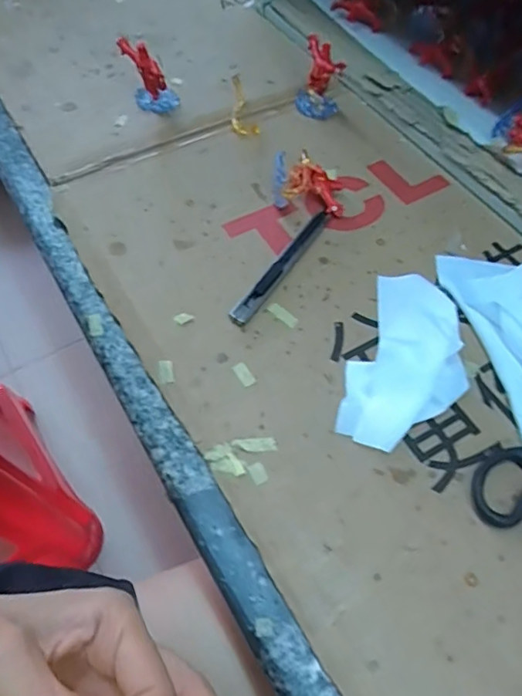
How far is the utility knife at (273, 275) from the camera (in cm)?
35.6
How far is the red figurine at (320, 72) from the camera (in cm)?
43.0
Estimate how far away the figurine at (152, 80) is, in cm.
42.7
